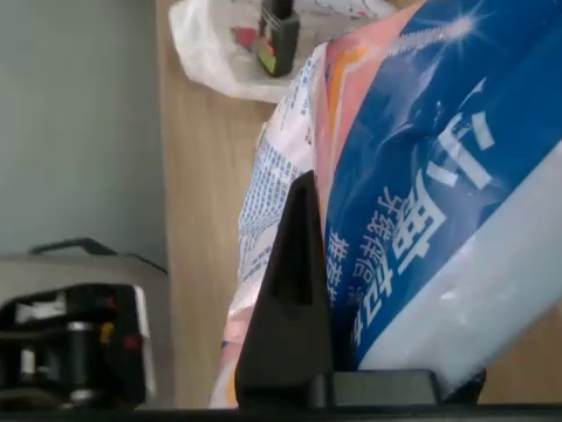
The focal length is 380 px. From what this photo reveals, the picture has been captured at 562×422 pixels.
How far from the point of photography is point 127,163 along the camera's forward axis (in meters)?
1.352

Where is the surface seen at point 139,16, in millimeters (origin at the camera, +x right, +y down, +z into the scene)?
(-628, -866, 1723)

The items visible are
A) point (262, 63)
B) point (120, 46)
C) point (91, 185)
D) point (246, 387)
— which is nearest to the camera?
point (246, 387)

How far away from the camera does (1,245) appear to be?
115.4cm

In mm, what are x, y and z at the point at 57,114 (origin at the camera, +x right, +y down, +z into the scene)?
(-801, -348, 1403)

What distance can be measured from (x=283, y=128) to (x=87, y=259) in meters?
1.021

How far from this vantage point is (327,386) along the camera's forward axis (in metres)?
0.063

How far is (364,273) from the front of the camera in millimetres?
74

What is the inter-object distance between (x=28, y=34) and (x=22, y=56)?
0.406 ft

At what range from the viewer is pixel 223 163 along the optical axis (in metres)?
0.519

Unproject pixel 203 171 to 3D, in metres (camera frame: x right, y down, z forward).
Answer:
(-0.102, -0.052, 0.508)

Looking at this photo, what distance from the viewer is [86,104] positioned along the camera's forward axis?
1443mm

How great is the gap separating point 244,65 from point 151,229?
78.4cm

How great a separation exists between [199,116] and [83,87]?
46.15 inches

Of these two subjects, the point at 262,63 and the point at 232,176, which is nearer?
the point at 232,176

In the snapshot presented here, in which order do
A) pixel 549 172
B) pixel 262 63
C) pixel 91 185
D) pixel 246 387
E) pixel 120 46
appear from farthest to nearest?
pixel 120 46 > pixel 91 185 > pixel 262 63 > pixel 246 387 > pixel 549 172

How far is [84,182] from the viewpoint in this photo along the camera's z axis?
1.295 metres

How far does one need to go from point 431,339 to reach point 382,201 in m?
0.024

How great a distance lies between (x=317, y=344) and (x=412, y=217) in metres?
0.029

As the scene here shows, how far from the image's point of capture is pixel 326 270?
0.263ft

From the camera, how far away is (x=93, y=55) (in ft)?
5.132

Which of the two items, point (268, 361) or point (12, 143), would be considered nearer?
point (268, 361)

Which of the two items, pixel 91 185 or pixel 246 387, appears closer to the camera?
pixel 246 387
